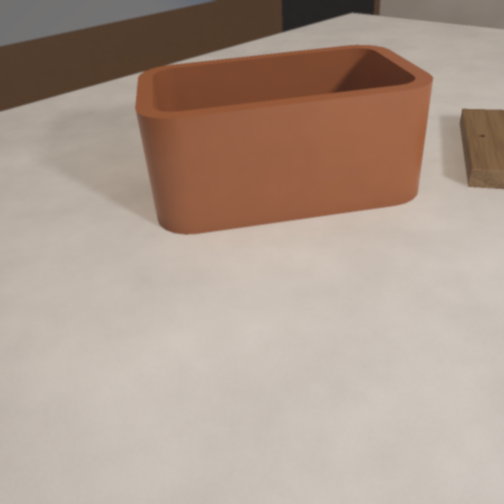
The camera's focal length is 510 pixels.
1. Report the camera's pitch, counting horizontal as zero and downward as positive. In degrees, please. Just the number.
35
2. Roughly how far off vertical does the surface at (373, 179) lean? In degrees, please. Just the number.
0
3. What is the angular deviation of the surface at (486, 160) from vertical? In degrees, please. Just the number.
90
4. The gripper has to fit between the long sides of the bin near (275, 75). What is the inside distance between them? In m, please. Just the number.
0.08
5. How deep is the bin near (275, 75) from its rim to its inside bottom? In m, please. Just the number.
0.05
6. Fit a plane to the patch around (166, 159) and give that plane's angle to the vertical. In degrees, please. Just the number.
0
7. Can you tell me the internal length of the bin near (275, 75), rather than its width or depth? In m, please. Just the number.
0.13
